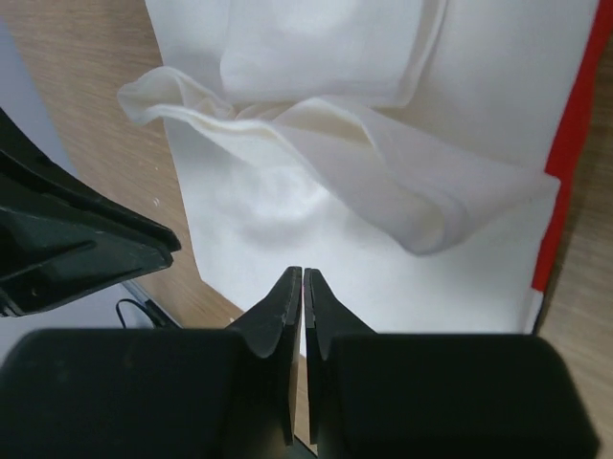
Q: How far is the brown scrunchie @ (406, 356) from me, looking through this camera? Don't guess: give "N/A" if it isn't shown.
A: N/A
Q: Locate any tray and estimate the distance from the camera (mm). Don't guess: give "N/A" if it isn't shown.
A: N/A
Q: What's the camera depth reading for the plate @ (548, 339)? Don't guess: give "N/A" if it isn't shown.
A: N/A
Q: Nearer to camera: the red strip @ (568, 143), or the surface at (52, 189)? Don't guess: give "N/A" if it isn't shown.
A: The red strip @ (568, 143)
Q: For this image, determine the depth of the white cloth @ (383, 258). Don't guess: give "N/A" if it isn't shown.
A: 174 mm
